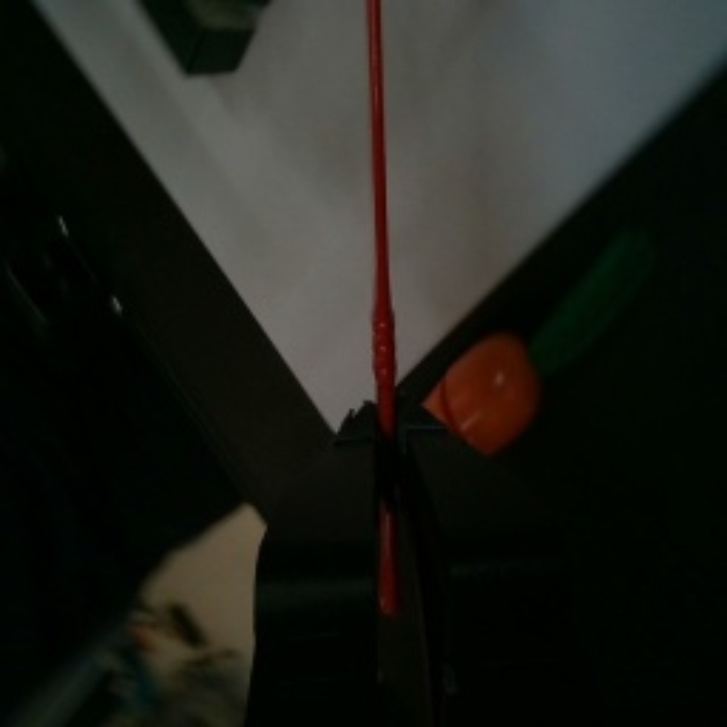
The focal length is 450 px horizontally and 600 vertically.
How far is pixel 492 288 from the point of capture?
0.207 meters

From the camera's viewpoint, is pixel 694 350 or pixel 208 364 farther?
pixel 208 364

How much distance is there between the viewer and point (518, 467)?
0.792ft

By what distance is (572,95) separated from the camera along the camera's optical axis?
6.42 inches

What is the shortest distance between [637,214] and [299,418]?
0.729 feet

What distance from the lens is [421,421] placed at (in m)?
0.118

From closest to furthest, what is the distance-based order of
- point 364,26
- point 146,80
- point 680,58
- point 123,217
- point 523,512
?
1. point 523,512
2. point 680,58
3. point 364,26
4. point 146,80
5. point 123,217

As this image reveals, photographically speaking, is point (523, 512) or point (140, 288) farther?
point (140, 288)

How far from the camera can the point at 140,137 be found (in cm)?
27.5

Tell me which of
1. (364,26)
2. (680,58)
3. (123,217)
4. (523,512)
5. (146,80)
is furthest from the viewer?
(123,217)

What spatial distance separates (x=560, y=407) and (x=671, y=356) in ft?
0.163

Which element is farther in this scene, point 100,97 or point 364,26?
point 100,97

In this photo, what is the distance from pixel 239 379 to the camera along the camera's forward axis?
331 millimetres

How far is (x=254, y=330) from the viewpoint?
301 mm

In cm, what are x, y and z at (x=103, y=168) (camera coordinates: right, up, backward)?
(-18.2, 10.1, -30.5)

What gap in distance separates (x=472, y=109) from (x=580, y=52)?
0.133 feet

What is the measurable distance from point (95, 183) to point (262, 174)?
0.157 meters

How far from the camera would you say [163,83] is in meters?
0.248

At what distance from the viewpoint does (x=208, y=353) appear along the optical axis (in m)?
0.335

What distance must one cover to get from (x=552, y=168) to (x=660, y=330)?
6.7cm

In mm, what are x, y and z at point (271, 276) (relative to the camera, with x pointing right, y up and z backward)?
(-58, 40, -272)

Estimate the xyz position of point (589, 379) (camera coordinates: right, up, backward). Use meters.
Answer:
(0.103, -0.005, -0.204)

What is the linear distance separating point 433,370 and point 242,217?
130mm
